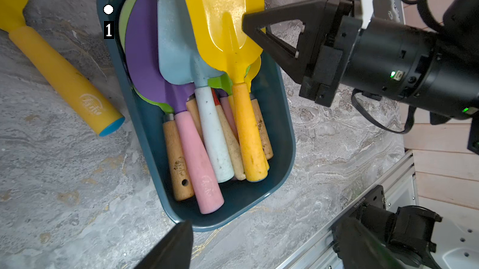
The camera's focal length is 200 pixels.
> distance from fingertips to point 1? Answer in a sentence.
Point 1 is 191 mm away.
